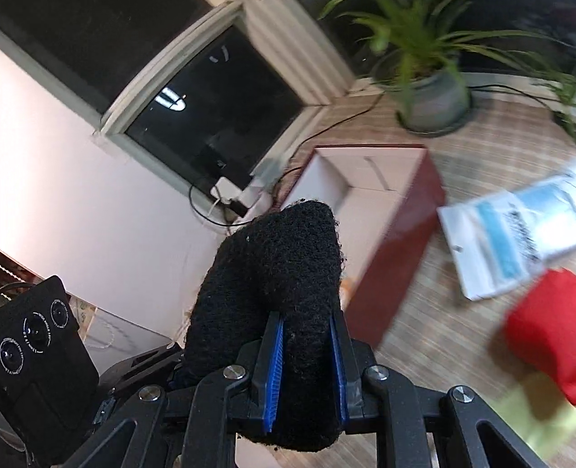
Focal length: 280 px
Locate the open box with one point. (399, 223)
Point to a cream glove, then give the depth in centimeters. I can't answer that: there isn't a cream glove in the photo.
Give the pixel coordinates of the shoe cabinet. The camera can't see the shoe cabinet from here.
Which is the more distant of the spot at (197, 66) and the spot at (128, 109)? Tell me briefly. the spot at (197, 66)
How far does the camera sit from the spot at (79, 153)? Tell me briefly. Close to 38.7 cm.
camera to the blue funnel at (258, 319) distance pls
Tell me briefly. This photo doesn't show any blue funnel.
